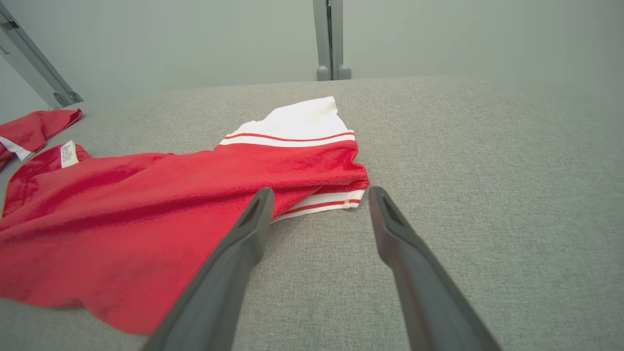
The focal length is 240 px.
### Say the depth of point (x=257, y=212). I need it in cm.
9.0cm.

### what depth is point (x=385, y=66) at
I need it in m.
0.753m.

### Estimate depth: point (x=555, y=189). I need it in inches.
9.1in.

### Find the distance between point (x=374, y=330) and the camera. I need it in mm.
175mm.

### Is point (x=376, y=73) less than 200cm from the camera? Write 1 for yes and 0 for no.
1

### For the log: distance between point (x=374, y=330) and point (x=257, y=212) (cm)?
14.8cm.

